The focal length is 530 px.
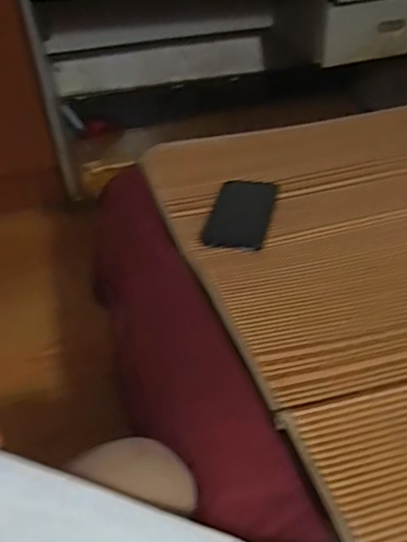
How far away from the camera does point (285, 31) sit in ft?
5.818

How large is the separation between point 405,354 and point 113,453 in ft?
0.986

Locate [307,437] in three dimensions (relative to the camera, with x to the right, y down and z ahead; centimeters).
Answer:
(9.0, 14.3, 44.3)

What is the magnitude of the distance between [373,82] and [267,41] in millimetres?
374

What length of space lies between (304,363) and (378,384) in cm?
7.3

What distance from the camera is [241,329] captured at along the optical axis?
1.776 ft

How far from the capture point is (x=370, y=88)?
168.3 cm

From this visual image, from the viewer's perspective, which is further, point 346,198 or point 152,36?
point 152,36

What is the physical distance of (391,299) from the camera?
1.909 feet

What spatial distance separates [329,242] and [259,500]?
350 mm

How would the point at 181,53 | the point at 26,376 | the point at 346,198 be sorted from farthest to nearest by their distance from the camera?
the point at 181,53
the point at 26,376
the point at 346,198

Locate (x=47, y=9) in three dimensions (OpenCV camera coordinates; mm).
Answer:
(-407, -683, 1497)

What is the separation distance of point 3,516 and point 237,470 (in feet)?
0.608

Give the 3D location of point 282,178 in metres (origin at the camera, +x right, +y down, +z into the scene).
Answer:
(0.118, -0.137, 0.803)

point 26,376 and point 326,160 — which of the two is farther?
point 26,376

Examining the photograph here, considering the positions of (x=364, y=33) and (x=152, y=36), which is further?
(x=152, y=36)

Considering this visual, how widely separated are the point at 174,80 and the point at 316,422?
172.6cm

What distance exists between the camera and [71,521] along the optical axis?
1.167 ft

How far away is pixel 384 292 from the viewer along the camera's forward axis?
59.1 cm

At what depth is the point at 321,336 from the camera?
0.542 m

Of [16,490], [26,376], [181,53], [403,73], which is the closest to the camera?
[16,490]

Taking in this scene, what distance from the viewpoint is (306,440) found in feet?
1.442

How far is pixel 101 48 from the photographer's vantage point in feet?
5.664
